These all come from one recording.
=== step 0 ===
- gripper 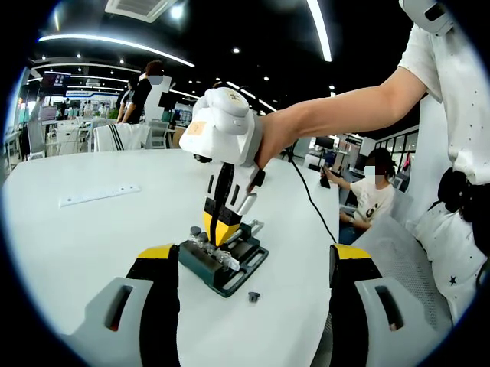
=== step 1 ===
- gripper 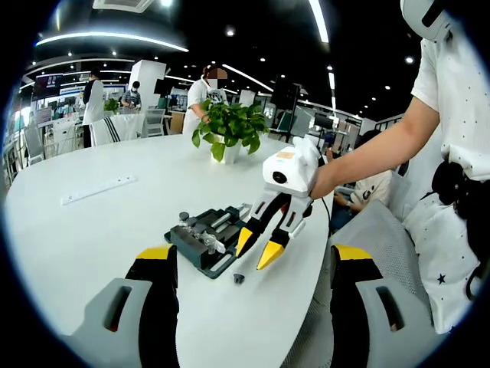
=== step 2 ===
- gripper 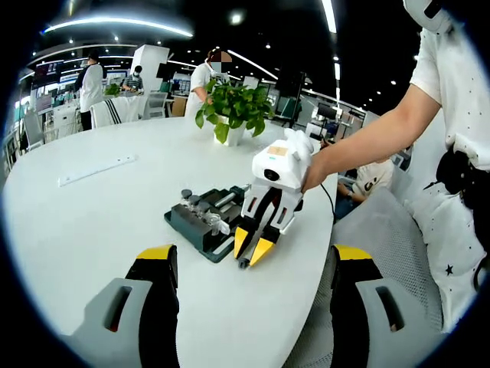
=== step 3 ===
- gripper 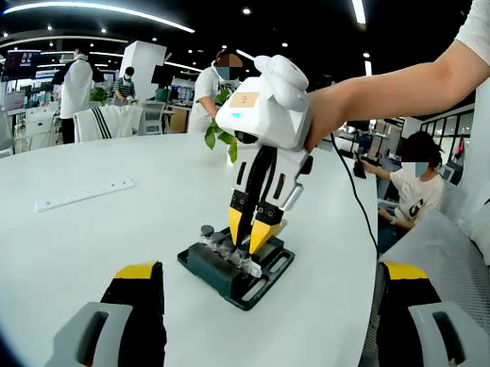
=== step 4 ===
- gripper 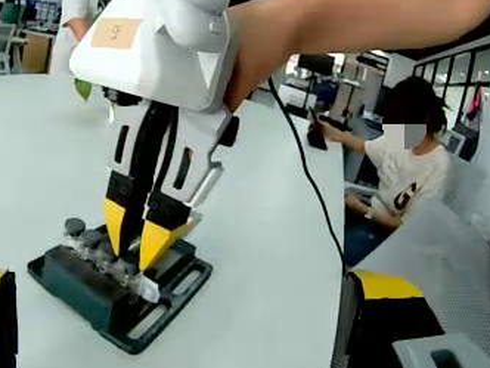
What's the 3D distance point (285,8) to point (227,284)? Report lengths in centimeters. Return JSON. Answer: {"value_cm": 27.7}
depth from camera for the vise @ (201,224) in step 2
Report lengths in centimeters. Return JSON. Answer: {"value_cm": 22.5}
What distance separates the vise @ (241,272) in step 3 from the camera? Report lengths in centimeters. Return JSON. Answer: {"value_cm": 23.0}
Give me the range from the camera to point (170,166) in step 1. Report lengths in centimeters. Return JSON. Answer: {"value_cm": 60.3}
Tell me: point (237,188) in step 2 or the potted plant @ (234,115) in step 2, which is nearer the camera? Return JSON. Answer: {"value": "point (237,188) in step 2"}
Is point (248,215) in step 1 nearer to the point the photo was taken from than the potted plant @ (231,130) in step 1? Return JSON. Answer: {"value": true}
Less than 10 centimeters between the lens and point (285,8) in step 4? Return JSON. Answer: {"value": false}
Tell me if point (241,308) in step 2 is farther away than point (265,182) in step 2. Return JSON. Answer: {"value": false}
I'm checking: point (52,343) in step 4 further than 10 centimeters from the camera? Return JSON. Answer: {"value": true}
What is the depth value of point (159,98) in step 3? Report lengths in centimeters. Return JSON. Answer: {"value_cm": 359.4}
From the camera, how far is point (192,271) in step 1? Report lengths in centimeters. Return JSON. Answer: {"value_cm": 22.4}
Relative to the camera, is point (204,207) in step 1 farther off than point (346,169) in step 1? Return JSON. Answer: {"value": true}
